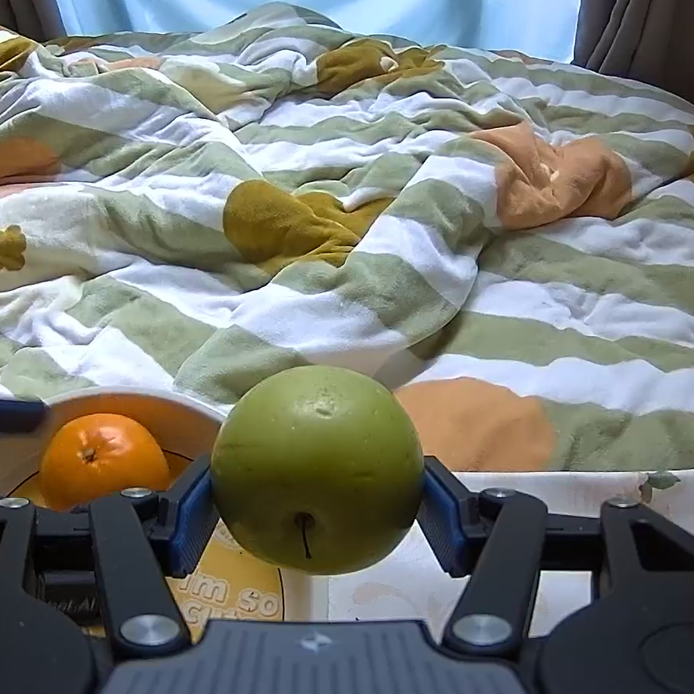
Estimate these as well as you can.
does moving the green apple @ (316, 467) to the small orange @ (98, 456) mean bringing it closer to the camera or farther from the camera?
a: farther b: closer
a
Direction check: does moving the small orange @ (98, 456) to the green apple @ (316, 467) mean going left or right in the image?
a: left b: right
b
Can you confirm whether the green apple @ (316, 467) is narrower than 77 mm?
a: Yes b: No
a
